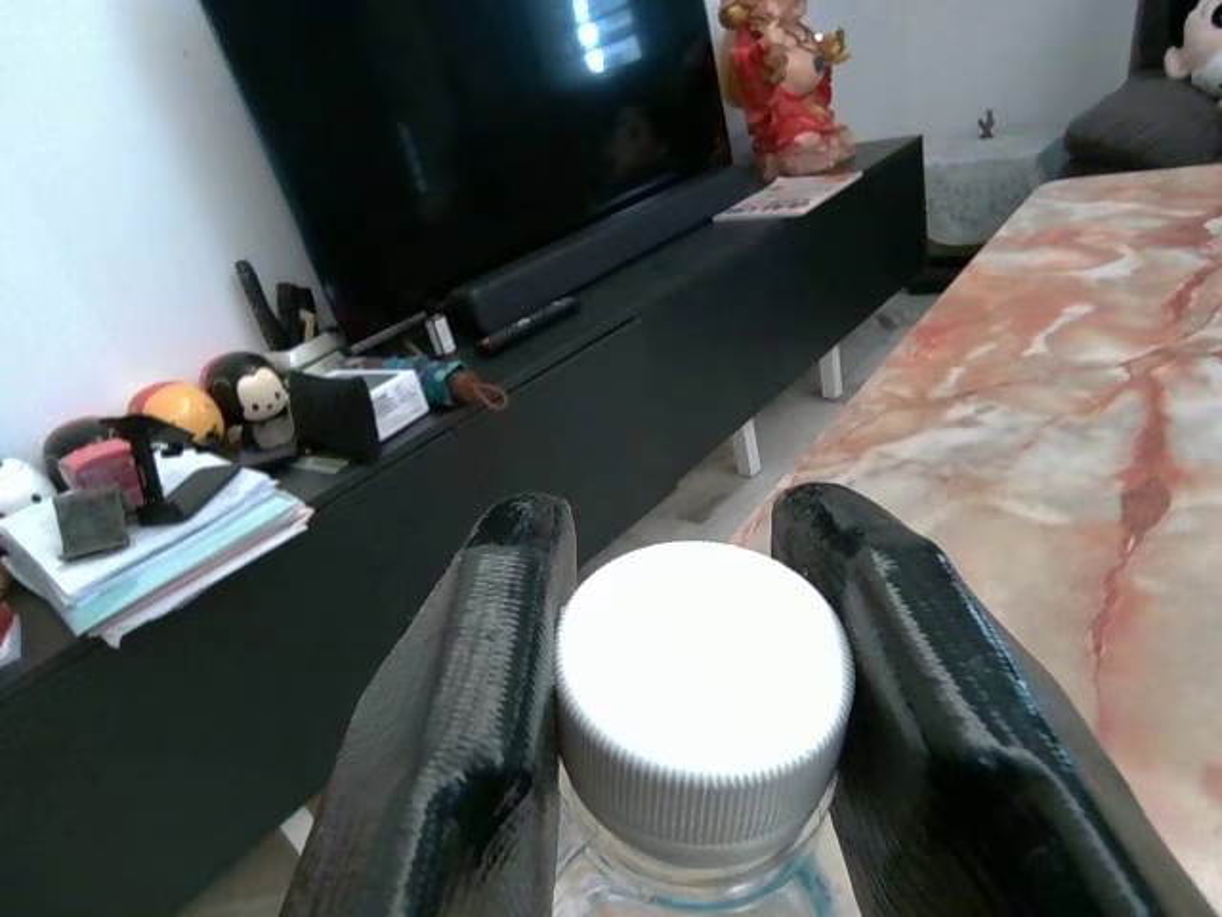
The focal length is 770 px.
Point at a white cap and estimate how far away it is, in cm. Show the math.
Position in the image: (707, 663)
Opposite edges: (705, 543), (705, 866)
Size in pixels = 866 − 543 = 323 px
Real size ≈ 3.0 cm
Distance = focal length × real size / size in pixels = 770 × 3.0 / 323 = 7.2 cm
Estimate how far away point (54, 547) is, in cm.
77.9
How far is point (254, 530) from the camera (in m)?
0.786
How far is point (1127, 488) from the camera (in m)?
0.313
